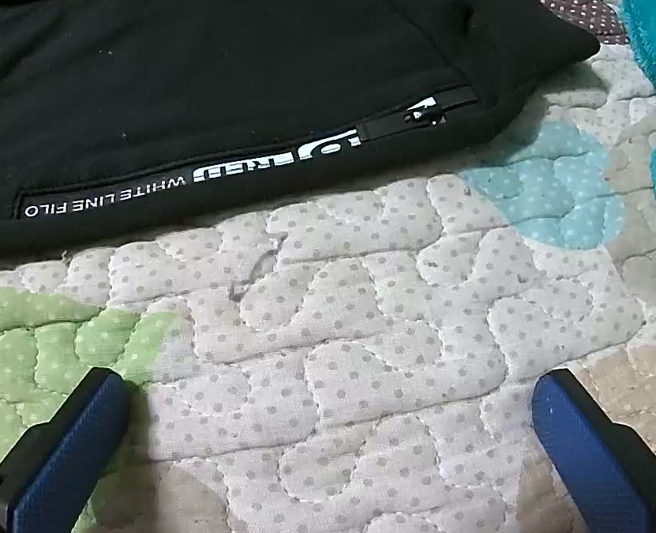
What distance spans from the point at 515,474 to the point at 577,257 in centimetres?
6.7

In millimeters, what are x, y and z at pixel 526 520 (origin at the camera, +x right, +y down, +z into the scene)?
(44, 59, 93)

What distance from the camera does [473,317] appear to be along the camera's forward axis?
122 mm

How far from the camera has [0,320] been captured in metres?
0.120

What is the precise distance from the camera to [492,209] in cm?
13.9

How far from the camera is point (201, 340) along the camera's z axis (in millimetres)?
119

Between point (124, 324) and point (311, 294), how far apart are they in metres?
0.051

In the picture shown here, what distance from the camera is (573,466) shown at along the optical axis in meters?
0.084

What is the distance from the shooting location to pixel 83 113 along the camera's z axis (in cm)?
15.4

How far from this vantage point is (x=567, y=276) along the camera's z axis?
127mm

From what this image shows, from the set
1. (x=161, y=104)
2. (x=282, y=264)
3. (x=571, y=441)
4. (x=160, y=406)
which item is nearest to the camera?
(x=571, y=441)

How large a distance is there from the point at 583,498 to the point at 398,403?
4.9 cm

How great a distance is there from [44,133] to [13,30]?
9.8 cm

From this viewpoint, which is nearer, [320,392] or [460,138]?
[320,392]

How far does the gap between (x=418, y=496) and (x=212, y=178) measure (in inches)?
4.04

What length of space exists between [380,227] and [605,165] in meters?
0.087

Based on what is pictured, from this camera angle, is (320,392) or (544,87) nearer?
(320,392)

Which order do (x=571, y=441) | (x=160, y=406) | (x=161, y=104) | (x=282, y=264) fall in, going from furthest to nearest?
(x=161, y=104) > (x=282, y=264) > (x=160, y=406) > (x=571, y=441)

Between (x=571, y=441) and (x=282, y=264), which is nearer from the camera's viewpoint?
(x=571, y=441)

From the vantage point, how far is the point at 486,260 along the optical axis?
0.130 meters

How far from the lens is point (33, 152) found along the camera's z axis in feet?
0.473

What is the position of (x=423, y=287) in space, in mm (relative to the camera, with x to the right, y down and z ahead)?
(25, 6, 127)

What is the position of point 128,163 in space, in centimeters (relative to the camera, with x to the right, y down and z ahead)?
(-6.4, -3.2, 14.3)
